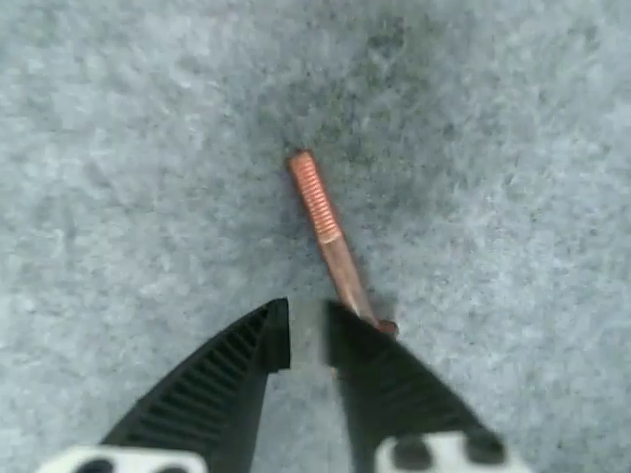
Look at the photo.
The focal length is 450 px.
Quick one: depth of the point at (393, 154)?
Close to 13.1 centimetres.
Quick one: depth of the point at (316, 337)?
Close to 15.3 centimetres.
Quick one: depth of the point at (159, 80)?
Close to 11.7 centimetres.
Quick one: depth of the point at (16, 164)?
Close to 11.9 centimetres.
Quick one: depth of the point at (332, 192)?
Close to 13.4 centimetres.
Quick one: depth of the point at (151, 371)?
Close to 15.0 centimetres.
